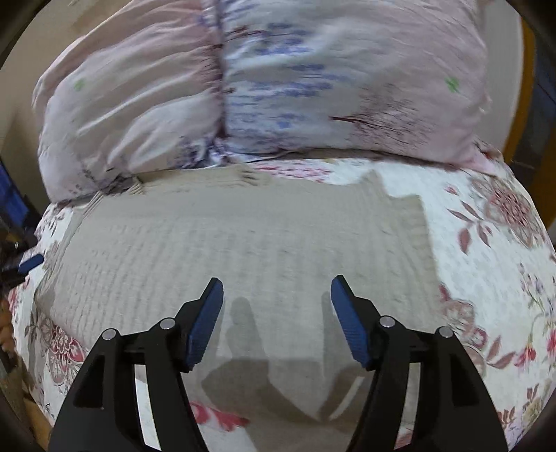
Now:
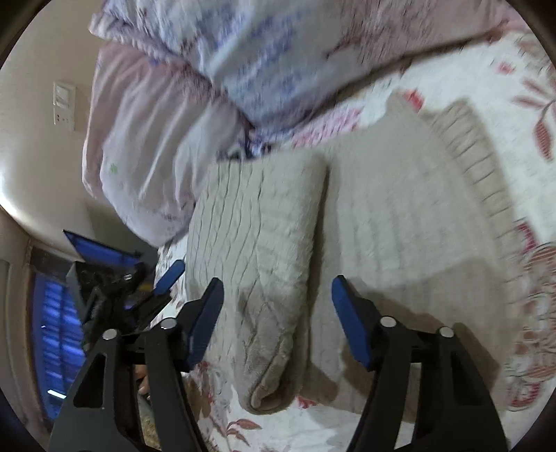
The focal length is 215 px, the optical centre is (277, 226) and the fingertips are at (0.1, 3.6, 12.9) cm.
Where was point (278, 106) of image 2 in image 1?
[265, 131]
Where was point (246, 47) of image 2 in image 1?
[283, 70]
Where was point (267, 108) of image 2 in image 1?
[254, 127]
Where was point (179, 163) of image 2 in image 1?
[141, 123]
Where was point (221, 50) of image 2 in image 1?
[262, 57]
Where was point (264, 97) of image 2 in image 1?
[259, 116]
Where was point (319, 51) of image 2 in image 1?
[330, 112]
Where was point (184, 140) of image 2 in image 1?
[163, 105]
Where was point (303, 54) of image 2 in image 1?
[318, 106]
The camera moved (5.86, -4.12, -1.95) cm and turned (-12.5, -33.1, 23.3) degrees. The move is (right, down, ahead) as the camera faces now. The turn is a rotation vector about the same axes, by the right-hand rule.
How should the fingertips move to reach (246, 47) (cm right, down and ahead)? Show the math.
In image 1: (283, 70)
Lens distortion: too large to triangulate
Depth: about 16.4 cm
Right of the camera: about -3.2 cm
Down from the camera: about -18.6 cm
From the fingertips = (right, down, depth) - fingertips = (-3.2, -18.6, 16.4) - (0.1, 3.6, 12.9) = (-3.3, -22.2, 3.5) cm
Would the fingertips close on that exact spot? no
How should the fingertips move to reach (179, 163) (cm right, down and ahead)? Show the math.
In image 1: (141, 123)
Lens distortion: too large to triangulate
Depth: about 30.1 cm
Right of the camera: about -15.3 cm
Down from the camera: about -9.8 cm
From the fingertips = (right, down, depth) - fingertips = (-15.3, -9.8, 30.1) - (0.1, 3.6, 12.9) = (-15.4, -13.4, 17.2) cm
Would the fingertips close on that exact spot? no
